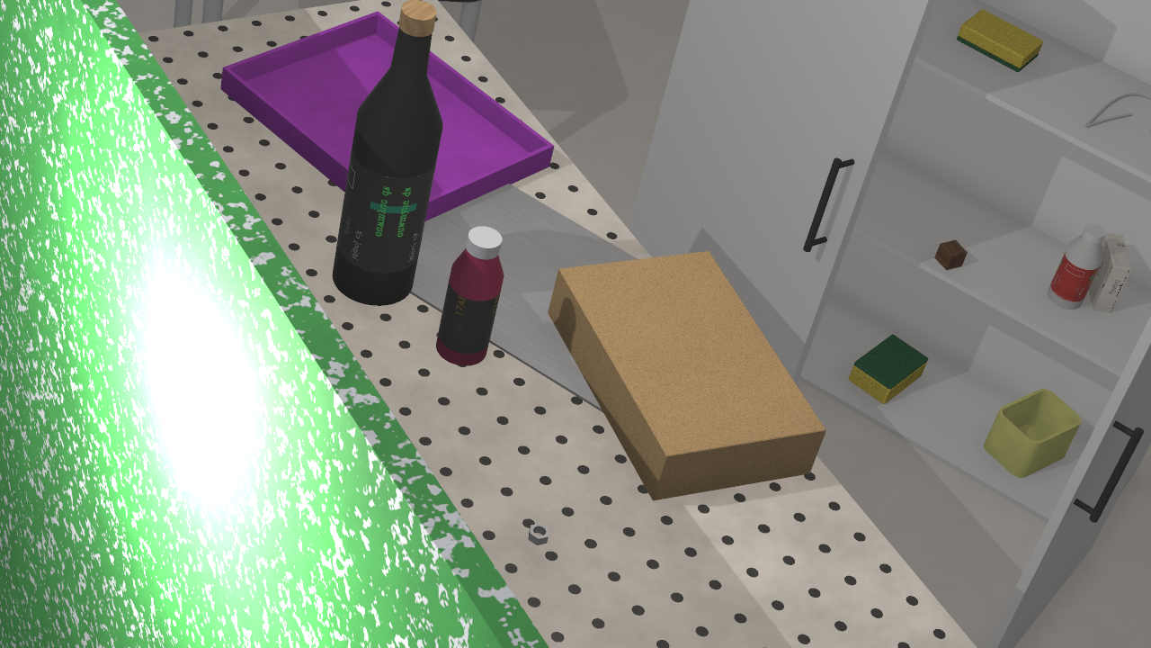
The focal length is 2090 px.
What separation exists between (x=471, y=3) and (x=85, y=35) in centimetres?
188.7

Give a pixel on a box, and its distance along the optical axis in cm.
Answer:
[684,374], 185.8 cm

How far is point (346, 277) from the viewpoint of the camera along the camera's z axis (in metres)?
1.922

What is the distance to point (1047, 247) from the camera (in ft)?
10.250

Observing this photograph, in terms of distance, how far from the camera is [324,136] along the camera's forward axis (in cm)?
210.9

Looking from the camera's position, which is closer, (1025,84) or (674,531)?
(674,531)

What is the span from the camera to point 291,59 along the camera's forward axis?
218.7 cm

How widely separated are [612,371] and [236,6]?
2076mm

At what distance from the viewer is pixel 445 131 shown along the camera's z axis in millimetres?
2154

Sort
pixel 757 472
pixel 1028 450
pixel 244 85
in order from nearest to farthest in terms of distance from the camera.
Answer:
pixel 757 472, pixel 244 85, pixel 1028 450

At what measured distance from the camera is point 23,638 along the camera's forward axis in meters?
1.692

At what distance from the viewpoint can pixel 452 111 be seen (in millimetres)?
2184

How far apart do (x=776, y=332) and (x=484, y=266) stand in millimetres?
1269

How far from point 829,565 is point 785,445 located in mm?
112

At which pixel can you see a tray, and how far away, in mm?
(338, 78), 2187 mm

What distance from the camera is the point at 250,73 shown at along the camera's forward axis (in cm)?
215.1

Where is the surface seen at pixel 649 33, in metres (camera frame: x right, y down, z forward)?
(0.139, -0.545, 3.933)

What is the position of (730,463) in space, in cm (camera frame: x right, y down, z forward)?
(13.5, 12.1, 181.8)

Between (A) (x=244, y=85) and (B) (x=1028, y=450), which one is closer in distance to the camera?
(A) (x=244, y=85)
